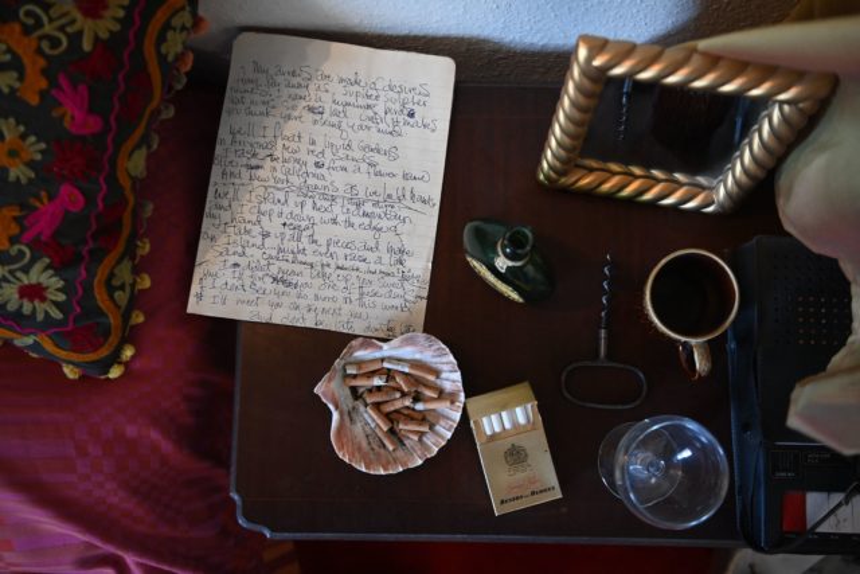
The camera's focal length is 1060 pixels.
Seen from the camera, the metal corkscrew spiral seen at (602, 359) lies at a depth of 765 millimeters.
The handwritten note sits 794 millimeters from the camera.
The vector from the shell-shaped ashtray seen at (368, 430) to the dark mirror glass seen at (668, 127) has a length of 307 millimeters.
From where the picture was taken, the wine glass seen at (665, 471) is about 761 millimeters away.
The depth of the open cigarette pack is 754 millimeters.
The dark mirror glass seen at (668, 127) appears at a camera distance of 765 millimeters.
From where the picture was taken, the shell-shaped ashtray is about 760 millimeters away.
